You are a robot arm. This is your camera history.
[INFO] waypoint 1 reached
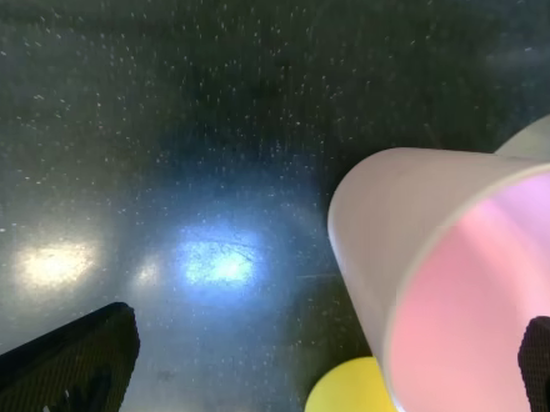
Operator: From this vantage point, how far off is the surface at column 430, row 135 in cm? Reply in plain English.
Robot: Its depth is about 16.7 cm.
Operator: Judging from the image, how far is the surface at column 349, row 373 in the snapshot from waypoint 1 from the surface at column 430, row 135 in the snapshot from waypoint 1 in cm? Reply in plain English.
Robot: About 11.1 cm.
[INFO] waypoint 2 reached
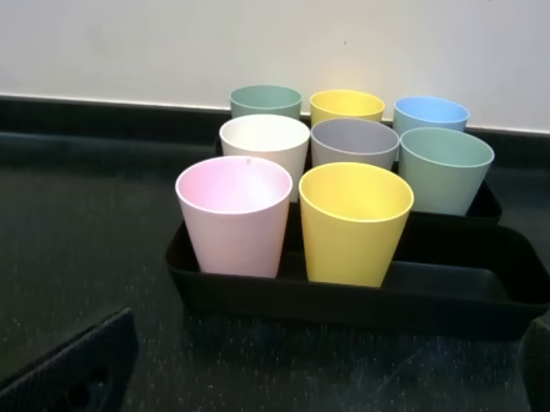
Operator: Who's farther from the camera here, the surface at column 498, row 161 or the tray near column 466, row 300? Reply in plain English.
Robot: Farther: the surface at column 498, row 161
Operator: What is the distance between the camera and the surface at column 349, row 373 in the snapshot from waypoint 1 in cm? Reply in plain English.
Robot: I'd estimate 17.8 cm.
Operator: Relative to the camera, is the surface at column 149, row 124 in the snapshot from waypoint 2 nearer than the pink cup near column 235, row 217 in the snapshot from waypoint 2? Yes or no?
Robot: no
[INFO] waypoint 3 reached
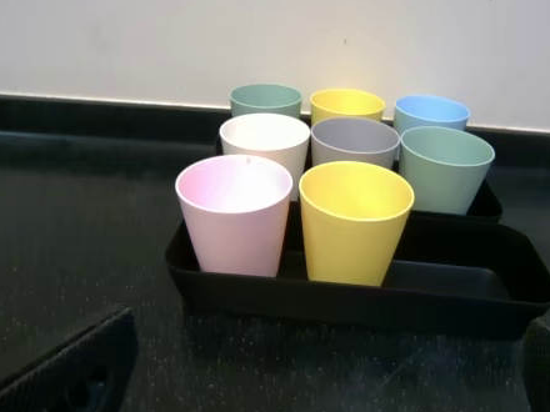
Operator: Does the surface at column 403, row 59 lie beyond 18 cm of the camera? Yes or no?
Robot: yes
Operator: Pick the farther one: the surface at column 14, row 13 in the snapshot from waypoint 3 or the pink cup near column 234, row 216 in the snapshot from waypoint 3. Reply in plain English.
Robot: It's the surface at column 14, row 13 in the snapshot from waypoint 3.
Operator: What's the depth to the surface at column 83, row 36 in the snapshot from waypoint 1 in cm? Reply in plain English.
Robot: Close to 13.6 cm.
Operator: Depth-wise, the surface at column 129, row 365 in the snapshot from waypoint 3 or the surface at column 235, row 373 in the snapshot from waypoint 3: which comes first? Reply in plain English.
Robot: I'd say the surface at column 129, row 365 in the snapshot from waypoint 3.
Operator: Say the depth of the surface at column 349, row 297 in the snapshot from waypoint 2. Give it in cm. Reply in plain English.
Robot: It's roughly 26.2 cm from the lens.
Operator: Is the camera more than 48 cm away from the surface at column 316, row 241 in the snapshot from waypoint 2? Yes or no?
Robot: no
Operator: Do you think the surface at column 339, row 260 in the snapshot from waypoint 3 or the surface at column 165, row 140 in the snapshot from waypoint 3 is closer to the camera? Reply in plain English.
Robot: Should be the surface at column 339, row 260 in the snapshot from waypoint 3.
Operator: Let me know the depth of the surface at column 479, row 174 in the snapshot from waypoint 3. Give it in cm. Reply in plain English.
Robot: Its depth is about 31.2 cm.
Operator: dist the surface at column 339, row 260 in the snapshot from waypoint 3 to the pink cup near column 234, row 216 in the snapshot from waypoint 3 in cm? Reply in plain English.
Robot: 7.3 cm
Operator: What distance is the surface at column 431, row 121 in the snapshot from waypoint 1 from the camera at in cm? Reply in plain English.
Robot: It's roughly 16.6 cm from the lens.
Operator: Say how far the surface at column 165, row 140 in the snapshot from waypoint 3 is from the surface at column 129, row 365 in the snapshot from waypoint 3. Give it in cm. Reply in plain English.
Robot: Roughly 46.2 cm.
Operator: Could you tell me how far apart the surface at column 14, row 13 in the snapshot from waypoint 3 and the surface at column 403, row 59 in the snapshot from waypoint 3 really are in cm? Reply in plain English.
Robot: Estimated: 45.1 cm.
